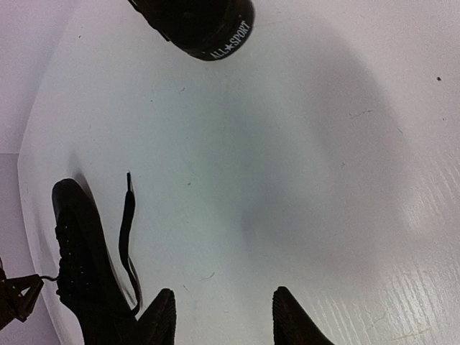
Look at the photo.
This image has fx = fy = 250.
How far laterally do the gripper fingers have to travel to be aligned with the shoe at x=210, y=29 (cm)? A rough figure will do. Digits only. Use signs: + is right. Answer: -1
For the tool to point directly at the shoe at x=210, y=29, does it move up or down in the camera picture? Answer: up
